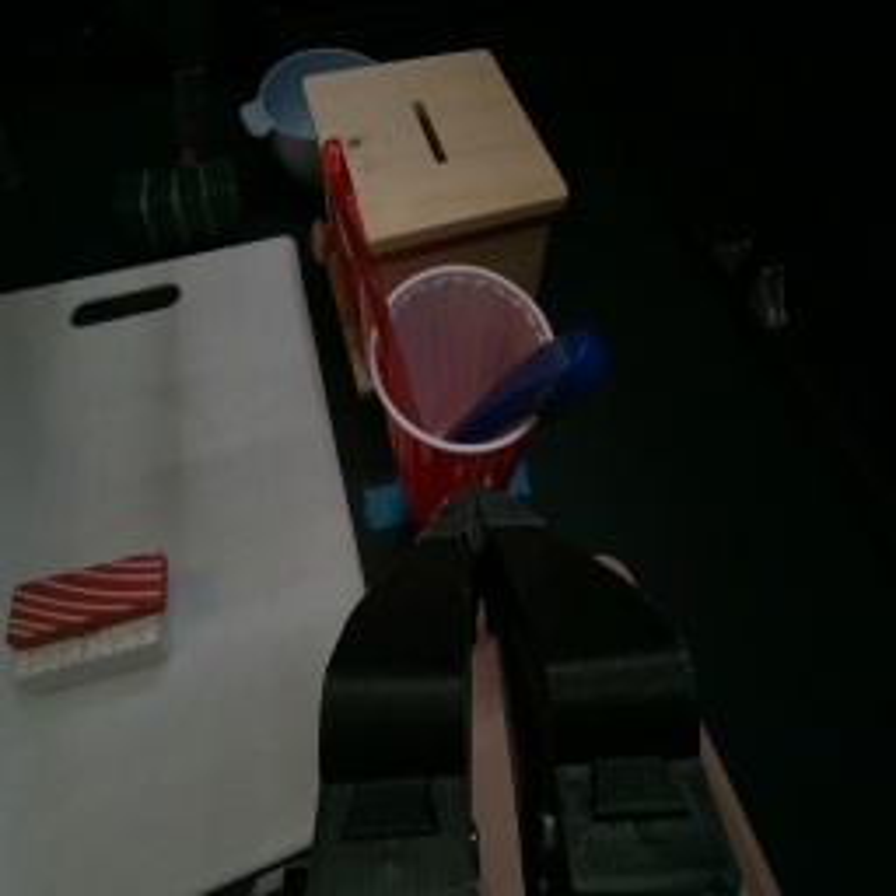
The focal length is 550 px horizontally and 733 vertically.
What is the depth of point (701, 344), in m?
0.459
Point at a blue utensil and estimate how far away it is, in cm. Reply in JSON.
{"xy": [568, 369], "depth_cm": 22.3}
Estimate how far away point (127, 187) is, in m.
0.444
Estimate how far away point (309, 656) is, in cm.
31.1
